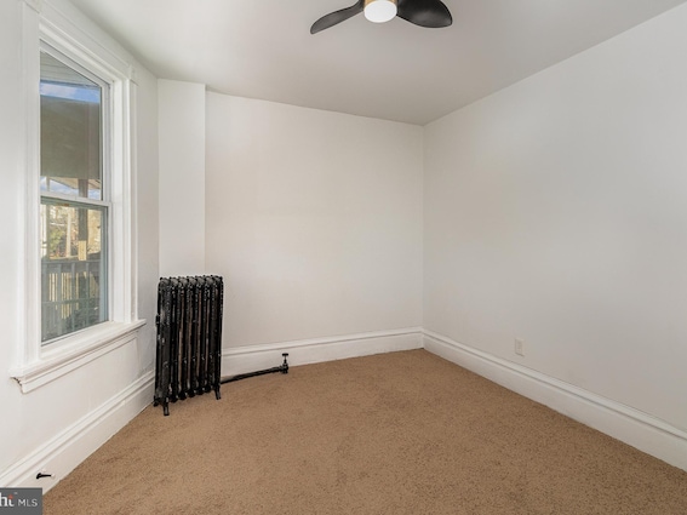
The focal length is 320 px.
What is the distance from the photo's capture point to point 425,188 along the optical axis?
3.80 meters

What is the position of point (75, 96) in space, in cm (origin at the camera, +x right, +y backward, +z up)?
(-164, -198, 99)

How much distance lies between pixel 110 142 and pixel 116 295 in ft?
3.51

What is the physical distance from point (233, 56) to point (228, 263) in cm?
170

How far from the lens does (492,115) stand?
291 cm

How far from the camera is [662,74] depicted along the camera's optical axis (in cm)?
184

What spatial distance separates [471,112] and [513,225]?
1227 mm

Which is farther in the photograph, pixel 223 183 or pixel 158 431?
pixel 223 183

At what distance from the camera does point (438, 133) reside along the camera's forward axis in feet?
11.7

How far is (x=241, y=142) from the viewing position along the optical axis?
10.0ft

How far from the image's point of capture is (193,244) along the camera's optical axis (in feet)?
9.10

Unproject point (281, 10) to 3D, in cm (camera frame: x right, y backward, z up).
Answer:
(-35, -184, 142)

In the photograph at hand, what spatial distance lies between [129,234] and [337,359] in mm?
2250

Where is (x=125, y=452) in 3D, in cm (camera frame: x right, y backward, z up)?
(-128, -190, -115)

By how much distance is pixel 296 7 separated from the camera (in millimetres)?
1816

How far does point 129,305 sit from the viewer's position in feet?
7.53

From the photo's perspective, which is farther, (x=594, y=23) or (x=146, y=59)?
(x=146, y=59)

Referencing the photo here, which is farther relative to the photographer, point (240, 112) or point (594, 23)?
point (240, 112)

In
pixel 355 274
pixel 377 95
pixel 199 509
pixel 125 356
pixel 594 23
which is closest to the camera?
pixel 199 509

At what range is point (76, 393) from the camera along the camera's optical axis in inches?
71.7

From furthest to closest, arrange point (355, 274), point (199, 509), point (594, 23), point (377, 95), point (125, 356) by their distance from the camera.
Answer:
point (355, 274)
point (377, 95)
point (125, 356)
point (594, 23)
point (199, 509)

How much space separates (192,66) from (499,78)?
245cm

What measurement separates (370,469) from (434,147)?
3.20 metres
